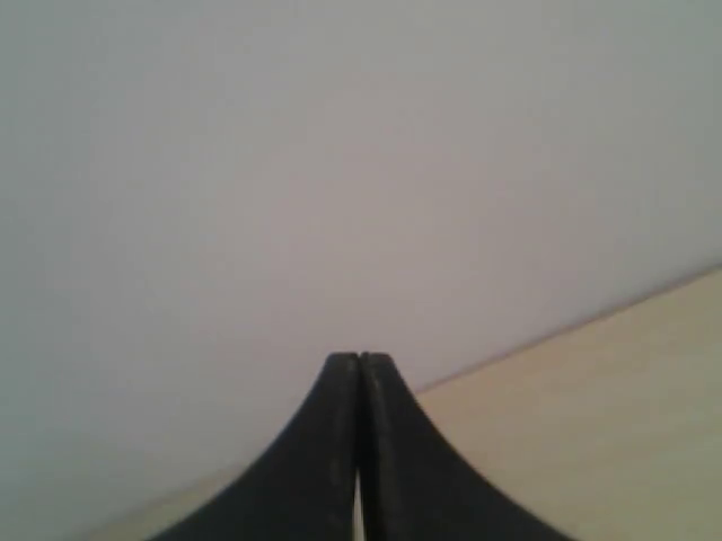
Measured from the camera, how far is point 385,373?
0.341ft

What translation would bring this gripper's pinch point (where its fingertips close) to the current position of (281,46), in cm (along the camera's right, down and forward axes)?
(-4.0, -13.0, 15.6)

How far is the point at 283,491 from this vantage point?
68 mm

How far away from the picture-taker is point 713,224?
35.0 centimetres

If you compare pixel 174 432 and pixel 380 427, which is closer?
pixel 380 427

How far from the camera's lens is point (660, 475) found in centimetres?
33.0

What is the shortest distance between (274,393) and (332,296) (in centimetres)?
14.1

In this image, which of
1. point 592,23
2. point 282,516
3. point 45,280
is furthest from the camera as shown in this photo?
point 45,280

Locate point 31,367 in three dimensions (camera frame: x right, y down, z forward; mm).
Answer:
(-268, 100, 459)

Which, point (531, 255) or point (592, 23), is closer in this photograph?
point (592, 23)

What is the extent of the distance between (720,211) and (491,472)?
232 millimetres

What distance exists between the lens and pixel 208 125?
309mm

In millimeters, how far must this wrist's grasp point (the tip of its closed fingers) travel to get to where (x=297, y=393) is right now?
379

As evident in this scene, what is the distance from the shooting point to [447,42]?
27.1 centimetres

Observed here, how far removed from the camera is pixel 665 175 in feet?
1.042

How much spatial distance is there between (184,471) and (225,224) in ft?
1.161

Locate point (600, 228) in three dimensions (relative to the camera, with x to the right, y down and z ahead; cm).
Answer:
(14.9, -1.1, 34.5)

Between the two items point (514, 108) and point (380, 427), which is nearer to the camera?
point (380, 427)

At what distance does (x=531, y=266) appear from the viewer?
1.209 ft

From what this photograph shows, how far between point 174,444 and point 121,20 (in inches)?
16.06

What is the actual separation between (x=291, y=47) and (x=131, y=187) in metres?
0.140

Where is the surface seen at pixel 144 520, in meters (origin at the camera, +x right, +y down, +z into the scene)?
(-0.237, 0.304, 0.620)

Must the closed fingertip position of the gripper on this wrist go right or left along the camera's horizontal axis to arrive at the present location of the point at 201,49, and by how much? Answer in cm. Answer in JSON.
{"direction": "left", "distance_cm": 8.1}

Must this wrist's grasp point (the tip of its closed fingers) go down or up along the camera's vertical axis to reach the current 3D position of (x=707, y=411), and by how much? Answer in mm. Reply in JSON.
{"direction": "down", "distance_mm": 67}

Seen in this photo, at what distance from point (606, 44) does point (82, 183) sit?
0.303 meters

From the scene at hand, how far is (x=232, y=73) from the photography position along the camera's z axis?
0.288 metres

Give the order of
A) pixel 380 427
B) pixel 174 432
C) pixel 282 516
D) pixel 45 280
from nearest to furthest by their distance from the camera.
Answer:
pixel 282 516, pixel 380 427, pixel 45 280, pixel 174 432
